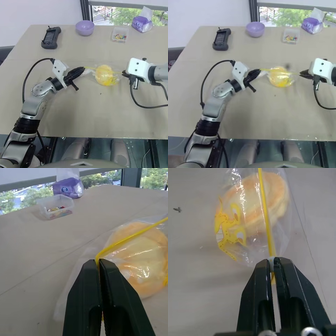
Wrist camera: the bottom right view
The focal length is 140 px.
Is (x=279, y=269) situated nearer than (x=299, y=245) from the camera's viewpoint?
Yes

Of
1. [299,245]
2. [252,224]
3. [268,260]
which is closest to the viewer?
[268,260]

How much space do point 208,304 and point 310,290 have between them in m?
0.128

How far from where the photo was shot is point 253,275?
3.06 inches

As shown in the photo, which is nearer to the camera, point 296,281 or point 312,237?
point 296,281

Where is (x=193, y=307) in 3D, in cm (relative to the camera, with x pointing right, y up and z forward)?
(-6.3, -6.0, 15.3)

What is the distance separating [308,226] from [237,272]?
17.2 centimetres

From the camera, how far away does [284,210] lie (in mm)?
164

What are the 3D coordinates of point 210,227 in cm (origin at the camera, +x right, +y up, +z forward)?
(-5.3, 3.1, 18.3)

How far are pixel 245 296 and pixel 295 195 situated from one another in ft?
0.852

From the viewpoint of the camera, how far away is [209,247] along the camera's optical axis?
177mm

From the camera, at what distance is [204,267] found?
0.168 meters

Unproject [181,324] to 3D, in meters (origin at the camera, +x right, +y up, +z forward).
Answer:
(-0.072, -0.074, 0.145)

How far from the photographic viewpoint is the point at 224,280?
17.3cm

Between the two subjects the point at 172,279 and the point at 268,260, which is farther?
the point at 172,279

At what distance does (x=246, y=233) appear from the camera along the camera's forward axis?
15.0 cm

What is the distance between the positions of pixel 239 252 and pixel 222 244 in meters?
0.021

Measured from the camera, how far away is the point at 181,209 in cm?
17.4

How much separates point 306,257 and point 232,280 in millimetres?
142

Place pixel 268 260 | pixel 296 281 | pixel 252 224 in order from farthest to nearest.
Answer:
pixel 252 224
pixel 268 260
pixel 296 281

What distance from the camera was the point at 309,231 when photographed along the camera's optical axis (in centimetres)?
26.4

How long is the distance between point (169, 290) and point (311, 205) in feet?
0.944

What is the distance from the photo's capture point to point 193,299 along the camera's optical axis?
15.5cm
